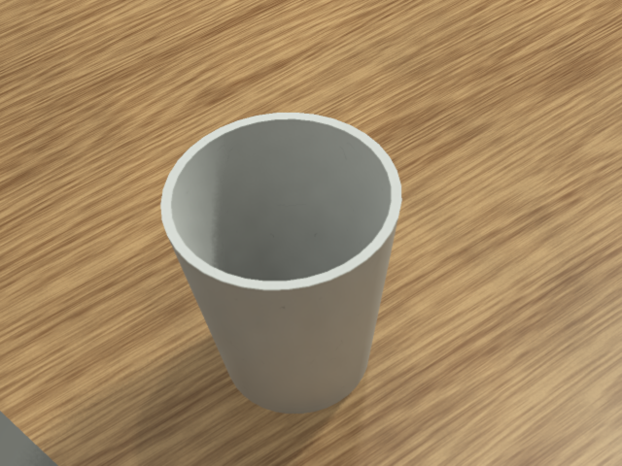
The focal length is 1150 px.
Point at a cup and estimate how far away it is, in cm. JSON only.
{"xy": [286, 229], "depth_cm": 39.1}
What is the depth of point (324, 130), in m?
0.360
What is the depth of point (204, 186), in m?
0.362
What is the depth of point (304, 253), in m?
0.398
